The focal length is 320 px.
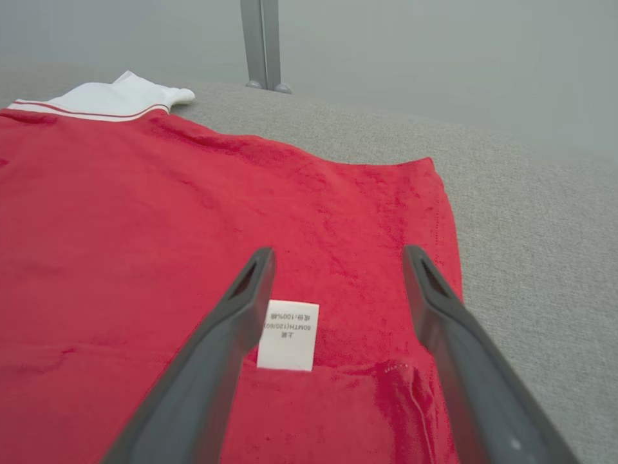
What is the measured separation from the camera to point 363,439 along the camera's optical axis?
0.451ft

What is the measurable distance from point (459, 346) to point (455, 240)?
0.166 meters

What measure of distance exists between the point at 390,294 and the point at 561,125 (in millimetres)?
681

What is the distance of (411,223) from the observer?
21.7cm

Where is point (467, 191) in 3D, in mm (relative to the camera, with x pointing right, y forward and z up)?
(133, 260, 34)

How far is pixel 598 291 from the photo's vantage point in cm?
19.8

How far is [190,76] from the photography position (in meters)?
0.748

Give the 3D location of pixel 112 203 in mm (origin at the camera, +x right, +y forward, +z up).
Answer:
(-138, 230, 20)

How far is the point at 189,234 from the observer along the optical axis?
0.211m

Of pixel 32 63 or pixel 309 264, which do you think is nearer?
pixel 309 264

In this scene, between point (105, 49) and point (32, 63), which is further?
point (105, 49)

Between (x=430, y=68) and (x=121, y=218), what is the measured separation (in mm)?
614

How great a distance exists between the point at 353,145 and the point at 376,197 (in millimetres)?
82

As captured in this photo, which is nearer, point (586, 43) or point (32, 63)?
point (32, 63)

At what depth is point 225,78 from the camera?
2.401 ft

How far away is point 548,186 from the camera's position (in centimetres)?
27.5

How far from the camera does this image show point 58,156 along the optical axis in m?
0.266

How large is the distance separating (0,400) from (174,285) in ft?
0.300

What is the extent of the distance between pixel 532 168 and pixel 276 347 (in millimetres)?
297

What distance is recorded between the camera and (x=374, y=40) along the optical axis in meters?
0.598

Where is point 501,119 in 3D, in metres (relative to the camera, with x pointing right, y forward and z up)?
(0.402, 0.637, 0.234)

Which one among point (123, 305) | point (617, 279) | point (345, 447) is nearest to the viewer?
point (345, 447)

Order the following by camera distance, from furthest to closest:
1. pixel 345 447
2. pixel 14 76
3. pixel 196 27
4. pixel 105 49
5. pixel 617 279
1. pixel 105 49
2. pixel 196 27
3. pixel 14 76
4. pixel 617 279
5. pixel 345 447
